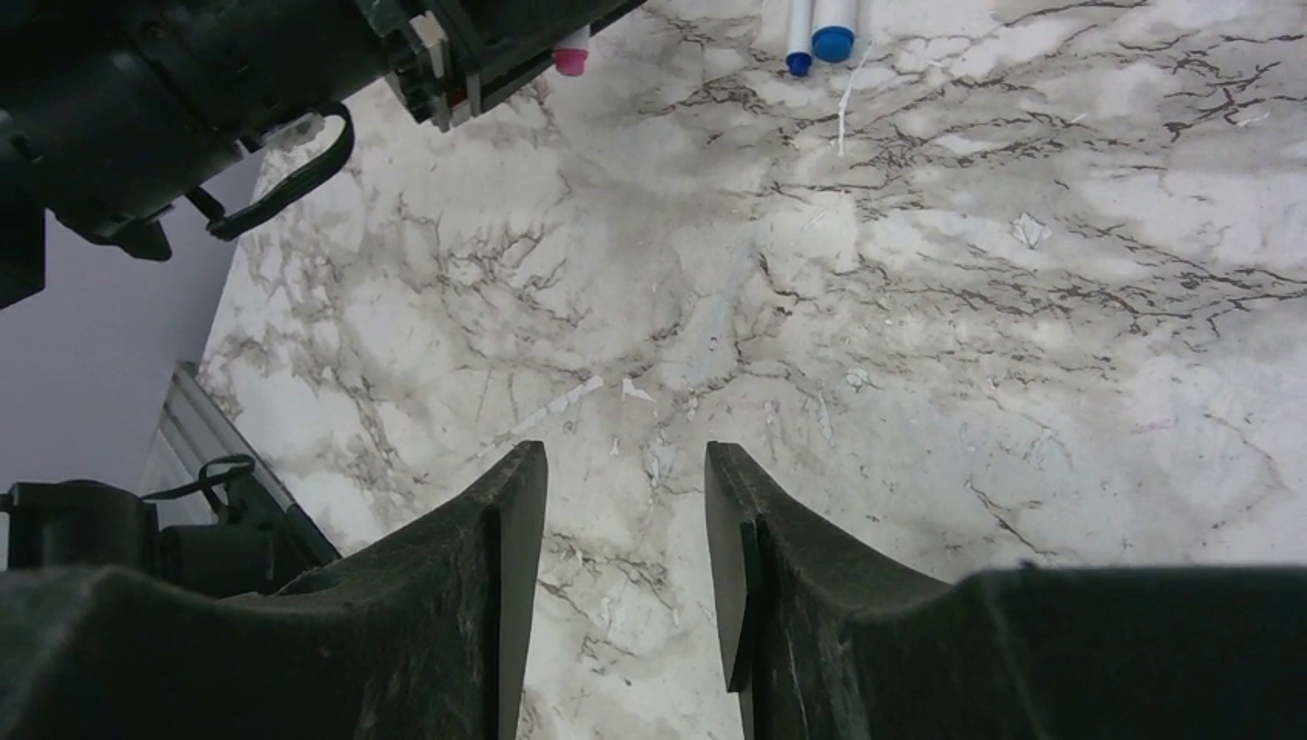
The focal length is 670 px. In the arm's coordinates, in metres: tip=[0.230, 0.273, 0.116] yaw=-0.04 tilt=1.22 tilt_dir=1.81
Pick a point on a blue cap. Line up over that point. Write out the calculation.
Blue cap: pixel (833, 39)
Going straight down, the gripper lands at: (821, 485)
Offset right in the image ≈ 0.025 m
Offset up in the image ≈ 0.156 m
Image right, in the arm's axes = (cos(yaw), sin(yaw)) = (cos(-0.04), sin(-0.04)) = (0.999, -0.040)
Image up, in the arm's axes = (-sin(yaw), cos(yaw)) = (0.040, 0.999)
Move = offset right × image right + offset up × image up = 0.025 × (0.999, -0.040) + 0.156 × (0.040, 0.999) = (0.031, 0.155) m
Goal = tip + move = (0.230, 0.273) + (0.031, 0.155) = (0.261, 0.428) m
Length of the move = √(0.031² + 0.155²) = 0.158 m
Lined up before moving (within 0.02 m)? 0.158 ≥ 0.02, so no
